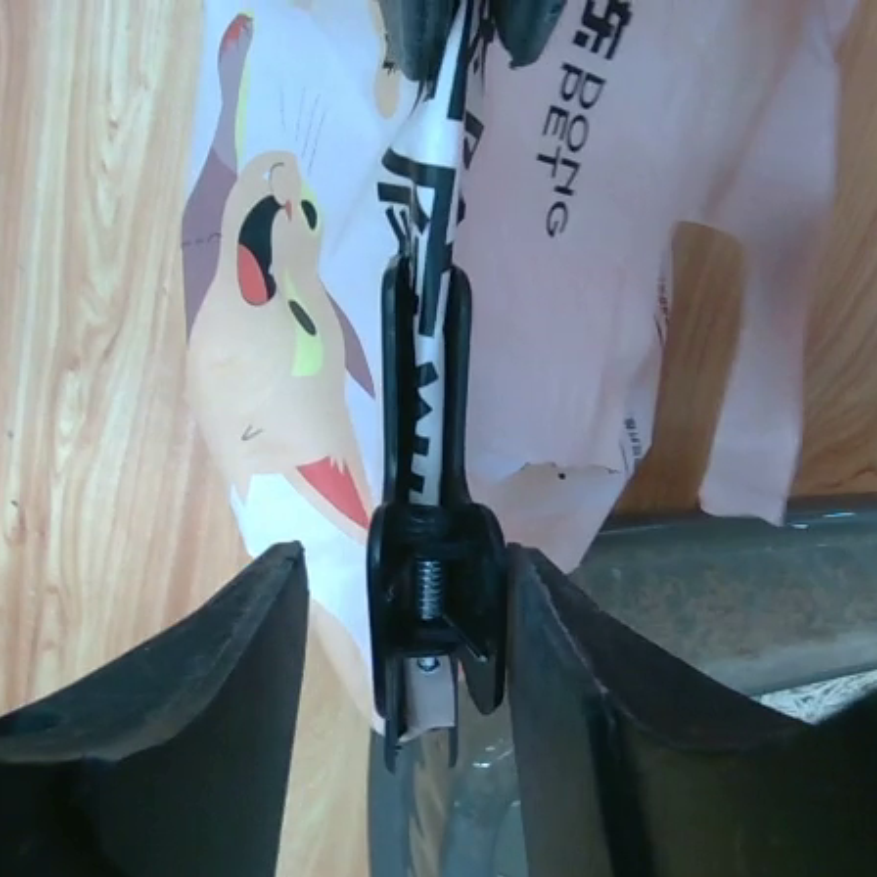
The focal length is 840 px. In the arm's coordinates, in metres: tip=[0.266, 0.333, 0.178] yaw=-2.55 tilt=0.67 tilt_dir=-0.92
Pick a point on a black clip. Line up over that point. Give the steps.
Black clip: pixel (437, 566)
Spot straight below the gripper: (369, 566)
Offset right in the picture ≈ 0.012 m
Offset up in the picture ≈ 0.002 m
Picture right, in the arm's axes = (cos(yaw), sin(yaw)) = (cos(-2.55), sin(-2.55)) = (-0.830, -0.558)
Picture up, in the arm's axes = (-sin(yaw), cos(yaw)) = (0.558, -0.830)
Move = offset right · picture right + offset up · picture up = 0.012 · (-0.830, -0.558) + 0.002 · (0.558, -0.830) = (-0.009, -0.008) m
New position = tip + move = (0.266, 0.333) + (-0.009, -0.008) = (0.257, 0.325) m
Length of the move = √((-0.009)² + (-0.008)²) = 0.012 m
Lined up before the move (within 0.02 m)? 0.012 < 0.02, so yes
